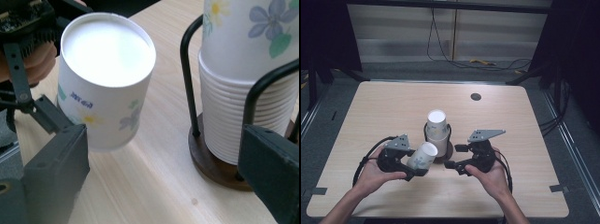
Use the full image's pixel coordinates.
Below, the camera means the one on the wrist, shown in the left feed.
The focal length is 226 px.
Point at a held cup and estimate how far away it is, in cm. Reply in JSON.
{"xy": [106, 77], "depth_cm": 11.7}
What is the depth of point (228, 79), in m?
0.146
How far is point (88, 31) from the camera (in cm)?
12.7
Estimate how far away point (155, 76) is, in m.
0.344
